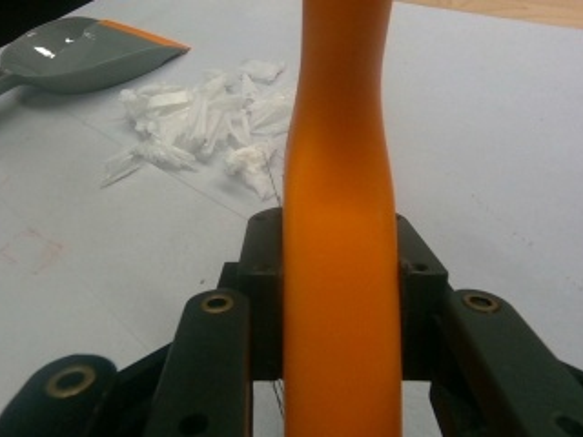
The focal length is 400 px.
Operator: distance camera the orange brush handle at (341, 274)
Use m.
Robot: About 0.075 m.
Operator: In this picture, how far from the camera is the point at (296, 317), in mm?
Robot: About 73 mm.
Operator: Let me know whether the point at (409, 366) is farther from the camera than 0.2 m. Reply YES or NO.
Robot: NO.
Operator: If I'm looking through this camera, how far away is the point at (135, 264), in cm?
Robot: About 24.0 cm.
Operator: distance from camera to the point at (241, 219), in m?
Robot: About 0.249 m.
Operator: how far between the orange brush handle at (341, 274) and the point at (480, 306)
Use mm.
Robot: About 25 mm.
